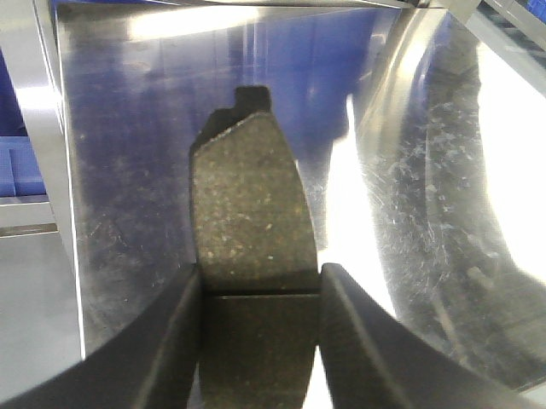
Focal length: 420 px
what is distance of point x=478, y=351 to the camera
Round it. 0.32 metres.
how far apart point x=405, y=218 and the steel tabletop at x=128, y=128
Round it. Just about 0.27 metres.
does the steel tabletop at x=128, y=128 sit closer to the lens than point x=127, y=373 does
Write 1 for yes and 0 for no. 0
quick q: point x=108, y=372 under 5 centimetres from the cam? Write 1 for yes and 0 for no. 0
